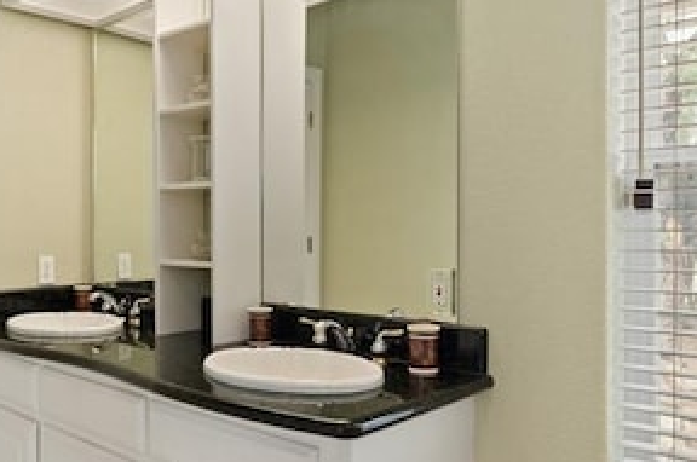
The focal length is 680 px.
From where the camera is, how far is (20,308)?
2.66m

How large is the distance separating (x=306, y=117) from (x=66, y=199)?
4.29 ft

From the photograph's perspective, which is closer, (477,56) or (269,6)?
(477,56)

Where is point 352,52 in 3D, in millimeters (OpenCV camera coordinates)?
(1, -534, 2031)

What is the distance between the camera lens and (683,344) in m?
1.58

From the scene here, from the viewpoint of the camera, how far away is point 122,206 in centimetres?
269

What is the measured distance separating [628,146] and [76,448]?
65.0 inches

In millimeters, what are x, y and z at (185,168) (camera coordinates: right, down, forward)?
(-591, -226, 2377)

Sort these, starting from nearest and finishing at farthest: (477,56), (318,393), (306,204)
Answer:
(318,393), (477,56), (306,204)

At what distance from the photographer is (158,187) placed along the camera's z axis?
2292mm

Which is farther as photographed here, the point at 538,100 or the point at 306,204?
the point at 306,204

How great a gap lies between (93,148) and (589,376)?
219 centimetres

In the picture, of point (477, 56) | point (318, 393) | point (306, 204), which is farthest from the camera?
point (306, 204)

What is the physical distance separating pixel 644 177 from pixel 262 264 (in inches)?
45.2

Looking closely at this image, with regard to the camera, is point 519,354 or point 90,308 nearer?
point 519,354

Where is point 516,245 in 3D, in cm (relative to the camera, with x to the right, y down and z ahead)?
(40, 3, 172)

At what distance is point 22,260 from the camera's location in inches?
105

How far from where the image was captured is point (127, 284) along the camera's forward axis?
2670 millimetres

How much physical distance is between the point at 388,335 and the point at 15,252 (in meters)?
1.65

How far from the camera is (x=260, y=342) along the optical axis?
2.09 metres

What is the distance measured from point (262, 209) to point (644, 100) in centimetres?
114

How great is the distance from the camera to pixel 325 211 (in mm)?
2083

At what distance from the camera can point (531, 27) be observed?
1.69 metres
